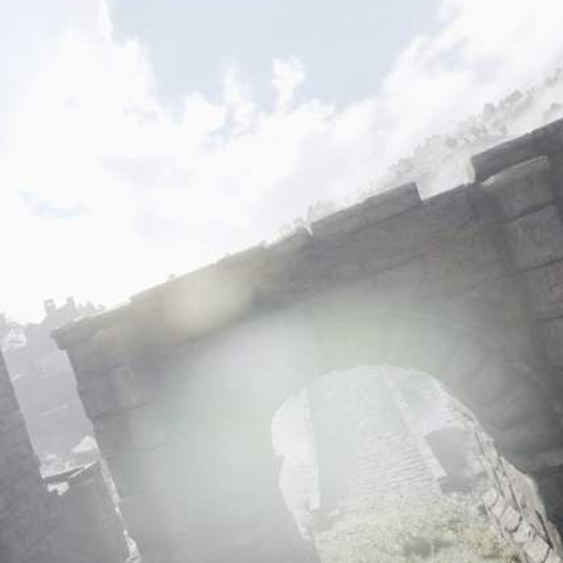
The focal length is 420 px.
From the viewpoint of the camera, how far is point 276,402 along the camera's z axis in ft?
19.2

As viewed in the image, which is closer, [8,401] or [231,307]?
[231,307]

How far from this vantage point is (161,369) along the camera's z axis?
598 cm

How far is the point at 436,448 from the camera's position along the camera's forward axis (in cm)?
1532

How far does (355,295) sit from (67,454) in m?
39.2

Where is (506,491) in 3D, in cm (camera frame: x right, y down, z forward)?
(366, 351, 718)

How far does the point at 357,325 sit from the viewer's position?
5.81 m

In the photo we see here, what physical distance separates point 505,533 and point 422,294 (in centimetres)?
480

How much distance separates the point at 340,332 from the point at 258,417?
5.43ft

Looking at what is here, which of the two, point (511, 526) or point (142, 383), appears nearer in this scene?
point (142, 383)

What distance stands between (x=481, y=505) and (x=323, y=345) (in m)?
6.55

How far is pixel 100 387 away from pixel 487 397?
17.7ft

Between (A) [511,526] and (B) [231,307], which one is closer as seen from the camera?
(B) [231,307]

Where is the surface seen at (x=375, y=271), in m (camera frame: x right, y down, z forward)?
(1.20, -0.09, 5.87)

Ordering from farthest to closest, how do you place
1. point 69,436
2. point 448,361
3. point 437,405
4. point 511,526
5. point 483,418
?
point 69,436
point 437,405
point 511,526
point 483,418
point 448,361

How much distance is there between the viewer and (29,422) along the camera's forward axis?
41.5m

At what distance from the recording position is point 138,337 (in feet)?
19.8

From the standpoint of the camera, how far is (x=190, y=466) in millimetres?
5921

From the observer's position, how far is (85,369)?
6.13m

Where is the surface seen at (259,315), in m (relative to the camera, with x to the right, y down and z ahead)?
(-0.33, 0.50, 5.96)

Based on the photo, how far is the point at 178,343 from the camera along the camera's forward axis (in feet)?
19.8

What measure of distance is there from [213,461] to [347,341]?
2.58 metres

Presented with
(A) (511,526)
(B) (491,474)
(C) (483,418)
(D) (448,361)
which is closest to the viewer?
(D) (448,361)
